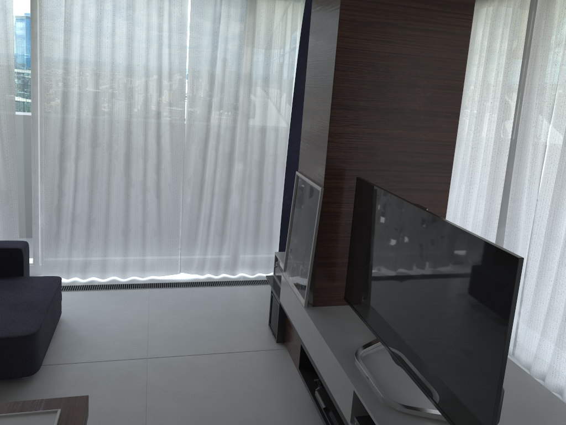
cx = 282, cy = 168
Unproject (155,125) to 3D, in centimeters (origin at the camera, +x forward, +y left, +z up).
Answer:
(404, 106, 36)

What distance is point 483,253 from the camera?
161cm

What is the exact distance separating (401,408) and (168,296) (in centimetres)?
244

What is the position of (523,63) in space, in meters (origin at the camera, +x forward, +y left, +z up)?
(3.31, -1.63, 0.71)

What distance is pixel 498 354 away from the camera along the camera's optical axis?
1.53 m

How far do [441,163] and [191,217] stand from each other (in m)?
2.28

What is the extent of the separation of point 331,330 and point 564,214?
5.33 ft

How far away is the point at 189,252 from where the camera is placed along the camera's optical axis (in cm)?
431

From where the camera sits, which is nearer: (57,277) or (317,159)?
(317,159)

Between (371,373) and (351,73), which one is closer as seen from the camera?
(371,373)

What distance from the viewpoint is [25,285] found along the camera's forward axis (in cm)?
324

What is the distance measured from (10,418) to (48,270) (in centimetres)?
224

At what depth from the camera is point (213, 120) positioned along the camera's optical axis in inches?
165

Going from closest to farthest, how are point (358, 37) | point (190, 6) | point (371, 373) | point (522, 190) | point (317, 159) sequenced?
point (371, 373), point (358, 37), point (317, 159), point (522, 190), point (190, 6)

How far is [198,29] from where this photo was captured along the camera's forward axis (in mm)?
3978

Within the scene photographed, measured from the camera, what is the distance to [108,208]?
405 cm

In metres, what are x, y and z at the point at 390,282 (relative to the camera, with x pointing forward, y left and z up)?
(2.23, -0.49, -0.52)

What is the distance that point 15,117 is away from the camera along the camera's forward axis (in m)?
3.91

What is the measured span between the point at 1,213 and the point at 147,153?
1.24 meters

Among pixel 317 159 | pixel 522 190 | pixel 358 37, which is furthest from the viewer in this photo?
pixel 522 190

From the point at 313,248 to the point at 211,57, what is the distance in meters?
2.00

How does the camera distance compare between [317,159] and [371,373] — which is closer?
[371,373]

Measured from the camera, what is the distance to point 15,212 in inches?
155
